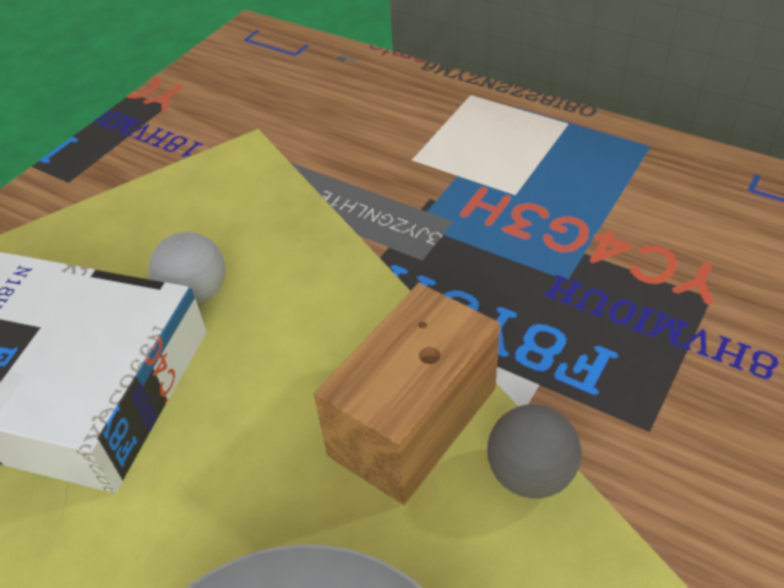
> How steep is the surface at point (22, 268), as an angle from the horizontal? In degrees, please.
0
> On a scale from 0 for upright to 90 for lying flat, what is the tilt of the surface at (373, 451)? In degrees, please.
0
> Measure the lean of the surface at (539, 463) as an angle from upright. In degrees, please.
43
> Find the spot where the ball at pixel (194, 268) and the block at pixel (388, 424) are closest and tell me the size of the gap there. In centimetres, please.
10.5
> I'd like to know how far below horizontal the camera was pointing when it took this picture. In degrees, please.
47
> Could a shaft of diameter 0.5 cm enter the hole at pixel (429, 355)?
Yes.
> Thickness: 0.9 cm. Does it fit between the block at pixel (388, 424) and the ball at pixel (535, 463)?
Yes.
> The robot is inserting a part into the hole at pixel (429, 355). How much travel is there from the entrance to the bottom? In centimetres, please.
0.6
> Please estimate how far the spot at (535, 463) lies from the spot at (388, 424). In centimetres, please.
6.2
